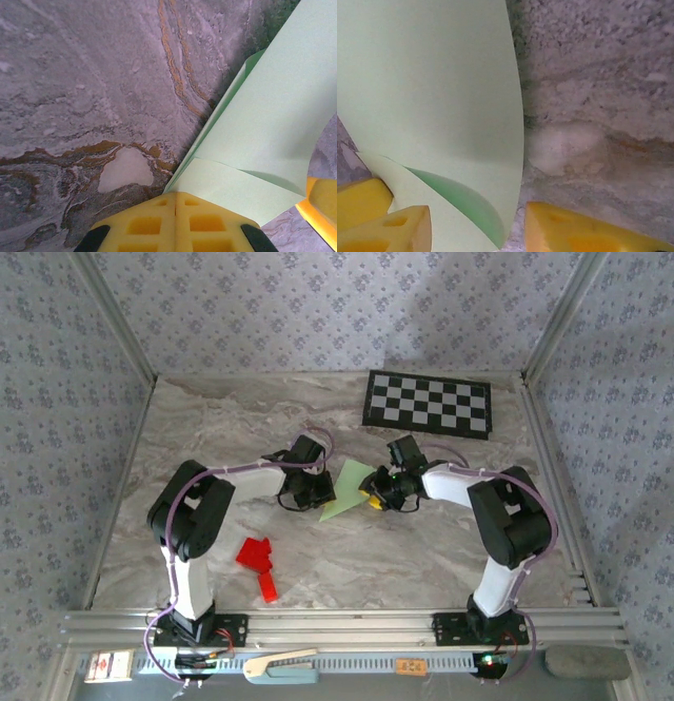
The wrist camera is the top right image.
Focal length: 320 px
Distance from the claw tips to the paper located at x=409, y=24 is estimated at 60 mm.
